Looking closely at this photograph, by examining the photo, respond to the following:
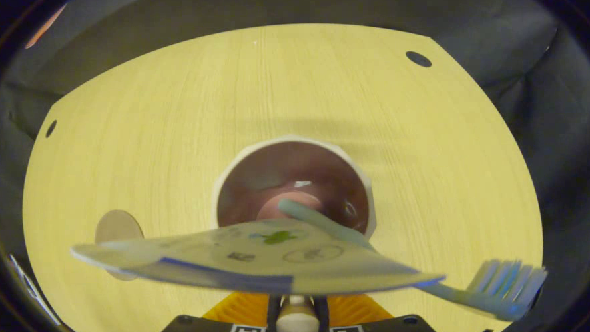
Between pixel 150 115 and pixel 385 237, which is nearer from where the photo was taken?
pixel 385 237

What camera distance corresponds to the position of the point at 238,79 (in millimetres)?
277

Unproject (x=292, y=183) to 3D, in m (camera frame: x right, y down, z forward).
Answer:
(-0.002, 0.016, 0.168)

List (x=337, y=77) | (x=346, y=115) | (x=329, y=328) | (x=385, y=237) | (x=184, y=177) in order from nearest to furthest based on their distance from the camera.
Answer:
1. (x=329, y=328)
2. (x=385, y=237)
3. (x=184, y=177)
4. (x=346, y=115)
5. (x=337, y=77)

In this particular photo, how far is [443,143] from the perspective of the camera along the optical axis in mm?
239

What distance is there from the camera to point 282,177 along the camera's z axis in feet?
0.517

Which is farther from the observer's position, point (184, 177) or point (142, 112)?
point (142, 112)

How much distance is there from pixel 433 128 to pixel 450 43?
0.406 metres

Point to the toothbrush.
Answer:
(496, 296)

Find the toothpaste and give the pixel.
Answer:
[252,257]

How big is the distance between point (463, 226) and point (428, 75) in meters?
0.294

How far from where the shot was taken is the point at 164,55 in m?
0.320

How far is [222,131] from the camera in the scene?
24.0 cm

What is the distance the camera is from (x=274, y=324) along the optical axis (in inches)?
2.64

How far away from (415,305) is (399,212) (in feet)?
0.427

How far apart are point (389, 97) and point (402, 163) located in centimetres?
11.4

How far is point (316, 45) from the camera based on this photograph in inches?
12.38

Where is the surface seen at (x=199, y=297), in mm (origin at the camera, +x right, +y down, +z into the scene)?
(-102, 153, 165)

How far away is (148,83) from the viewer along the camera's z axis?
284 mm

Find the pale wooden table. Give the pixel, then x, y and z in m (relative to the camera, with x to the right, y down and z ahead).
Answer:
[172, 118], at (-0.166, -0.076, 0.250)

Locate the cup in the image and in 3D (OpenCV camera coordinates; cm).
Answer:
(294,183), at (-0.1, 1.6, 16.8)
